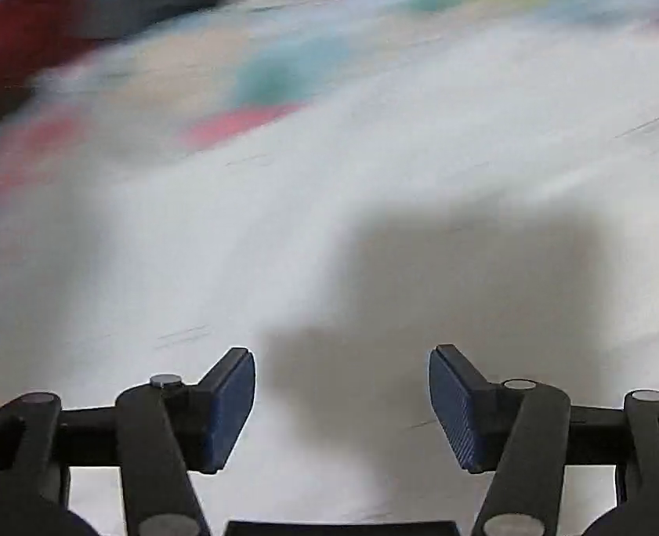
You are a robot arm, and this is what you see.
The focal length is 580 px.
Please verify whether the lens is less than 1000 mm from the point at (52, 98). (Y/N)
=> Y.
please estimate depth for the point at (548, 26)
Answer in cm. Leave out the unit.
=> 37
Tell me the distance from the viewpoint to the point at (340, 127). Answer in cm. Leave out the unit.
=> 38
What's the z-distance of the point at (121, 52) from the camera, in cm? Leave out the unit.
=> 60
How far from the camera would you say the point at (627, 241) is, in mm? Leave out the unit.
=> 258
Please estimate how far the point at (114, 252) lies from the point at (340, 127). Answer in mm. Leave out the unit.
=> 184
